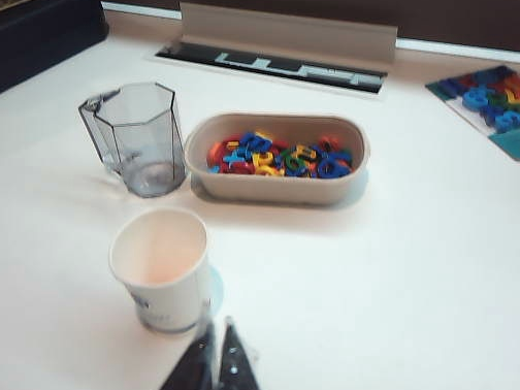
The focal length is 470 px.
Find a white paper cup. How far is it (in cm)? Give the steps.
Position in the image: (158, 253)
Edges: (155, 211), (165, 331)
Size in pixels = sqrt((165 - 155)^2 + (331 - 211)^2) = 120 px
Real size ≈ 9.1 cm
Distance from the camera = focal length * real size / size in pixels = 470 * 9.1 / 120 = 35.6 cm
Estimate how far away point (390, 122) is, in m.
0.578
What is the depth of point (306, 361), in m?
0.351
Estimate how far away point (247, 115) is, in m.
0.528
